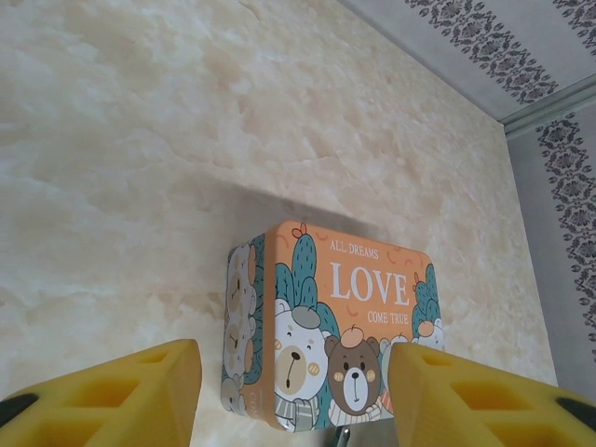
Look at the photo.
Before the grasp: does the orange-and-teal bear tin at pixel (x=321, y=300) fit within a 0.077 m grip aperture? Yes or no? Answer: No.
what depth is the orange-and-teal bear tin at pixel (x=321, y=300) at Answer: 0.244 m.
